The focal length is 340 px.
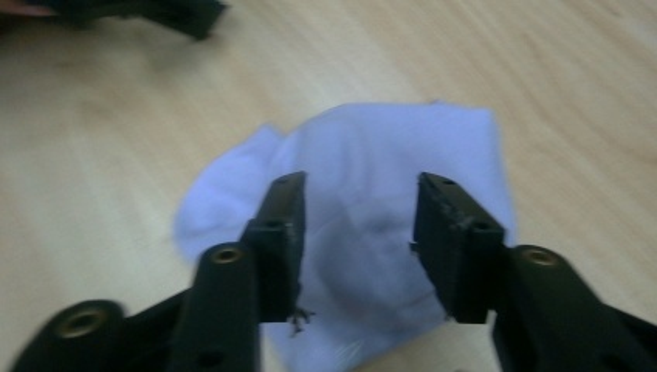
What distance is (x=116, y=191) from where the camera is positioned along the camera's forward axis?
159 millimetres

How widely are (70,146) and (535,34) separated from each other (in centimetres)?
26.0

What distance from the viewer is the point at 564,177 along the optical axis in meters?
0.170

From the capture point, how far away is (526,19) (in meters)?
0.199

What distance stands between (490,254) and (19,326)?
18.2 cm

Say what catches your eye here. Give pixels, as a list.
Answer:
- white cloth (364, 233)

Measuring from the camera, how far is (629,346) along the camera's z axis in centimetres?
4.9

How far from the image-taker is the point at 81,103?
171 millimetres

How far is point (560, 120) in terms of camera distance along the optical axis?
18.0 centimetres

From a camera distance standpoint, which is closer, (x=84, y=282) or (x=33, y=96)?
(x=84, y=282)

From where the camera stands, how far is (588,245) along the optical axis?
160mm

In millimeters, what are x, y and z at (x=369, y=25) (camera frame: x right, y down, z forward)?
(24, -92, 193)

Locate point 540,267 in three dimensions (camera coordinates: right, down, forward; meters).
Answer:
(0.042, 0.016, 0.066)

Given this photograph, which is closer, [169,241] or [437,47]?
[169,241]

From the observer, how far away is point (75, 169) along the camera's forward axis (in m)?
0.161

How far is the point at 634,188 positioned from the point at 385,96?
5.30 inches

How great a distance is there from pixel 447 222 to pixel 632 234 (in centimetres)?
14.5

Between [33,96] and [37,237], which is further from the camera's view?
[33,96]
